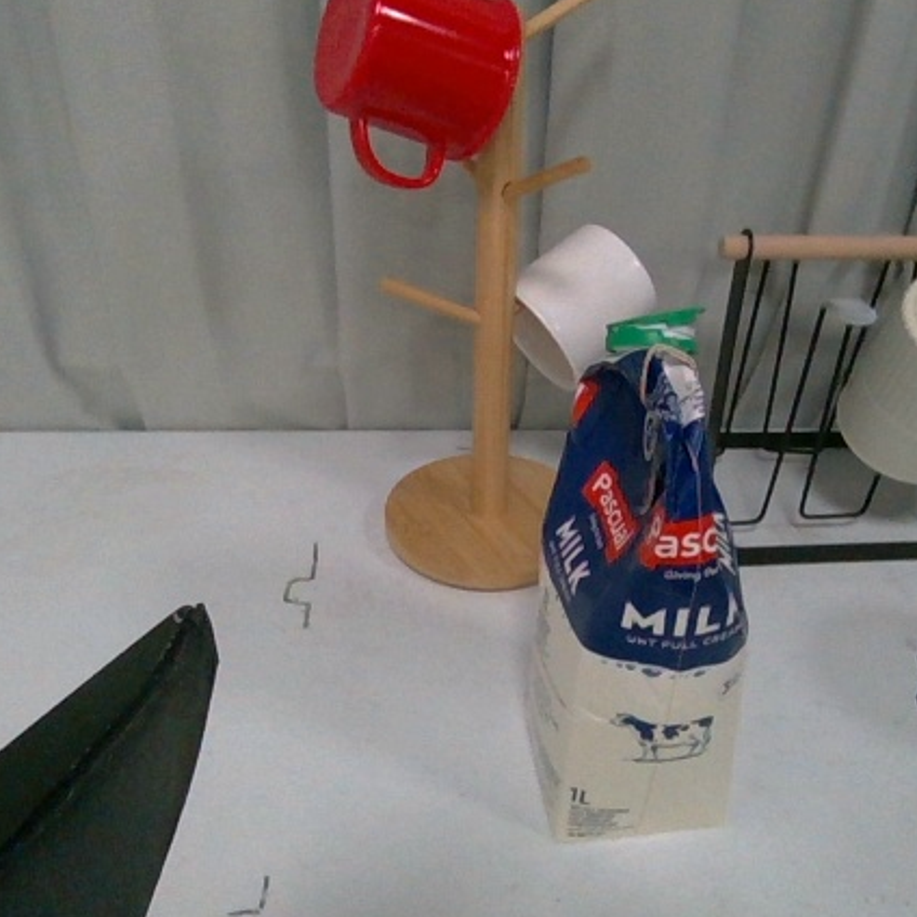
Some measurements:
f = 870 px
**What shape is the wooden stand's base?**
The wooden stand's base is round and flat, like a disc.

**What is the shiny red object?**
A red mug

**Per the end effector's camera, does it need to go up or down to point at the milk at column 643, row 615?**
down

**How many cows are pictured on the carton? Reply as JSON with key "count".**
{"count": 1}

